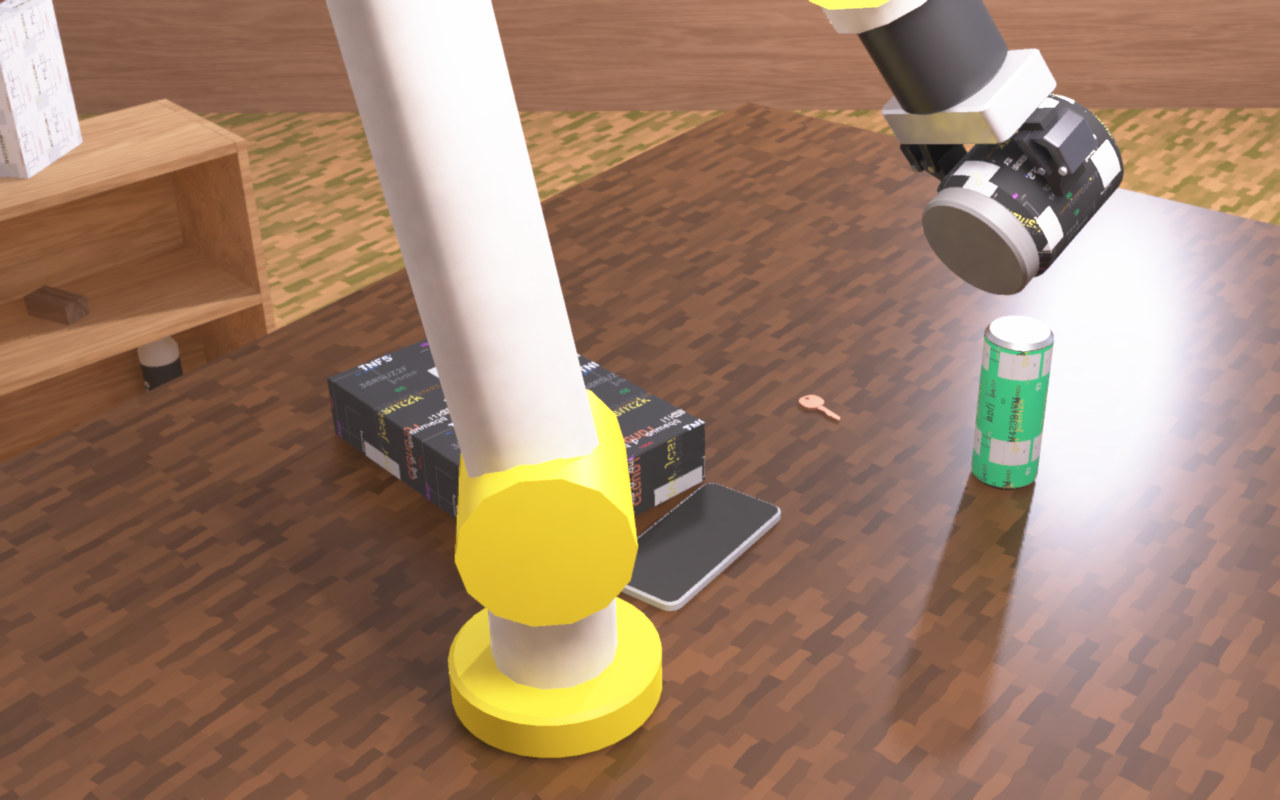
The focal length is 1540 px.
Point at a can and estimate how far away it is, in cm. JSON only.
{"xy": [1012, 402], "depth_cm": 119.4}
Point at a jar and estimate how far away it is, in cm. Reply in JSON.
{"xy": [1015, 209], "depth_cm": 84.3}
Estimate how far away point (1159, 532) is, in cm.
118.4
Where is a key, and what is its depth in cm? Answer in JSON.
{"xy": [816, 405], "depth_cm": 135.7}
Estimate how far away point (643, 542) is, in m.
1.176
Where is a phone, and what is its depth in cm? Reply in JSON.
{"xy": [696, 544], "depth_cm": 117.2}
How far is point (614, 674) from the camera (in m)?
1.003
